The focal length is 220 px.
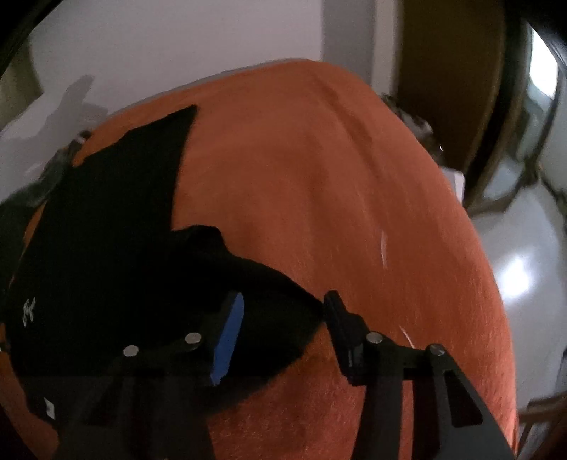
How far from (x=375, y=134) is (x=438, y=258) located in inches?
8.43

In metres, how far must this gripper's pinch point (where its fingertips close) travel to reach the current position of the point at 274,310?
0.05

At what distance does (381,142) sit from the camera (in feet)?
0.94

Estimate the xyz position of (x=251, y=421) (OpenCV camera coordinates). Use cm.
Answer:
(-2.6, 14.9, 13.0)

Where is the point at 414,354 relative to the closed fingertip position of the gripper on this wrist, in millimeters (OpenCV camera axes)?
(54, 12, -58)

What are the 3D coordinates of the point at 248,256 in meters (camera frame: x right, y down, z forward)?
(-0.033, 0.017, 0.210)

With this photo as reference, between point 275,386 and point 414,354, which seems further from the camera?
point 275,386

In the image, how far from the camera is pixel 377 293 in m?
0.18

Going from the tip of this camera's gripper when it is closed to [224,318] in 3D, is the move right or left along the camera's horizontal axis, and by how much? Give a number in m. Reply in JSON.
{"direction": "left", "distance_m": 0.027}

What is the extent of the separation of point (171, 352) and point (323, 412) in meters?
0.14

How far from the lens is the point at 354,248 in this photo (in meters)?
0.20

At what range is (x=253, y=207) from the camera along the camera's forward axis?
0.24 meters

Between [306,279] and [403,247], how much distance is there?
108 millimetres

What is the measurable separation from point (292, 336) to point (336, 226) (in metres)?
0.12

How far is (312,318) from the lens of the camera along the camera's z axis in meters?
0.17

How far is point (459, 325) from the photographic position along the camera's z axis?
15.0 centimetres

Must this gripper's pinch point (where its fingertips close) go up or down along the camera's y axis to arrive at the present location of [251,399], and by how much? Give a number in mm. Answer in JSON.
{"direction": "down", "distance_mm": 94}

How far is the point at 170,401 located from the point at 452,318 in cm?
22.9

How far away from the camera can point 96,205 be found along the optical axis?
0.28 meters

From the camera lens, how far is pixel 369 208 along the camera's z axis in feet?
0.75

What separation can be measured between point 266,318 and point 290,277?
45 mm

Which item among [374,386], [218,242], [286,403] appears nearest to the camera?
[374,386]

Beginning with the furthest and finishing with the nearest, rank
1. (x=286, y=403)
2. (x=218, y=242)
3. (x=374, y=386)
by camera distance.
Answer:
(x=218, y=242) → (x=286, y=403) → (x=374, y=386)

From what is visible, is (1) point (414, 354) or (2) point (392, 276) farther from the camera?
(2) point (392, 276)

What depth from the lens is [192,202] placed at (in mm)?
257

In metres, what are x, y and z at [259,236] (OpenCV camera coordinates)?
(-0.024, -0.002, 0.221)

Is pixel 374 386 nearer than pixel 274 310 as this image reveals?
Yes
